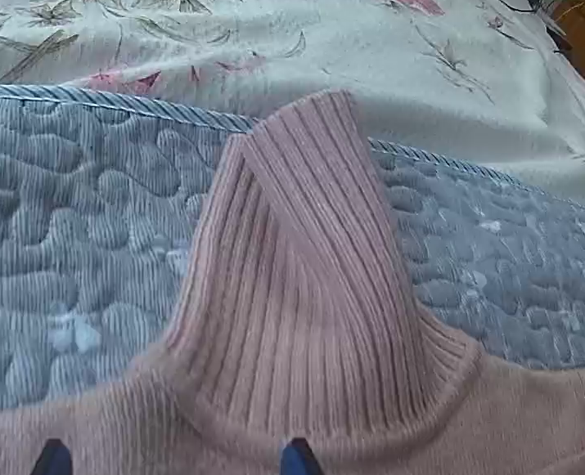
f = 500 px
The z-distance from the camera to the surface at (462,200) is 329 mm.
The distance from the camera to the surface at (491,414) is 225 mm.
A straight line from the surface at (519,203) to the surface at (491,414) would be 190 mm long.
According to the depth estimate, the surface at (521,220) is 347 mm from the camera.
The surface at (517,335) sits 279 mm from the camera.
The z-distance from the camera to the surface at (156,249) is 213 mm.
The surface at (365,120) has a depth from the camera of 320 mm.
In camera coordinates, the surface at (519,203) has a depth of 359 mm.
